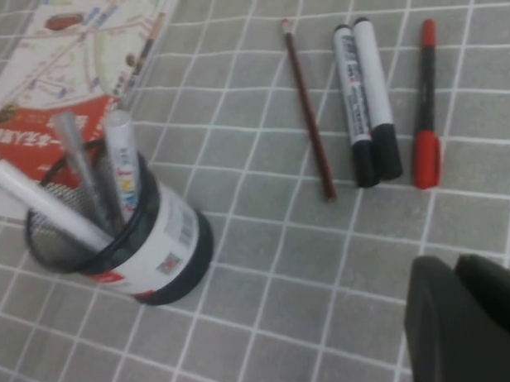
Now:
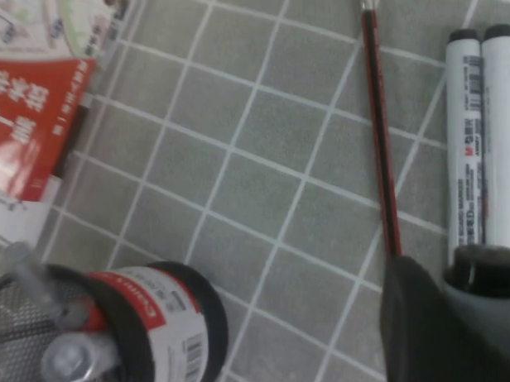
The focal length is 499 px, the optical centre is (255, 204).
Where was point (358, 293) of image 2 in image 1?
[300, 185]
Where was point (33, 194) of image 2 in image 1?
[73, 183]
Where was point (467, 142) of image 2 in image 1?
[350, 75]
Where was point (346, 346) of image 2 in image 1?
[296, 217]
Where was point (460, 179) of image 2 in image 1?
[349, 95]
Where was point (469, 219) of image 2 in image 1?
[357, 113]
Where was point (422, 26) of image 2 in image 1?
[320, 36]
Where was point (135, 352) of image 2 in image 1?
[146, 177]
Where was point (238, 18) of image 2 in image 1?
[211, 58]
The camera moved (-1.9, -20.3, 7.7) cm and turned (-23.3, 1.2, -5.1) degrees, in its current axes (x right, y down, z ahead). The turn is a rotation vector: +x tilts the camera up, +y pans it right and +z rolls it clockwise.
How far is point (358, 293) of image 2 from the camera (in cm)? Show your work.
In image 1: (300, 185)
Lens distortion: small
Corrected for the turn = (300, 185) rotated by (23.3, -1.2, 5.1) degrees = (305, -29)
Parallax in y = -29 - 293 = -322 px
Pixels from centre = -29 - 204 = -233 px
Depth = (focal length × move down - pixels from centre × move ahead) / parallax = (499 × (-20.3) - (-233) × 7.7) / (-322) = (-10129.7 - (-1794.1)) / (-322) = -8335.6 / (-322) = 25.9 cm
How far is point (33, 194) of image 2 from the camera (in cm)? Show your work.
In image 1: (73, 183)
Lens distortion: small
Corrected for the turn = (73, 183) rotated by (23.3, -1.2, 5.1) degrees = (52, -57)
Parallax in y = -57 - 194 = -251 px
Pixels from centre = -57 - 204 = -261 px
Depth = (focal length × move down - pixels from centre × move ahead) / parallax = (499 × (-20.3) - (-261) × 7.7) / (-251) = (-10129.7 - (-2009.7)) / (-251) = -8120 / (-251) = 32.4 cm
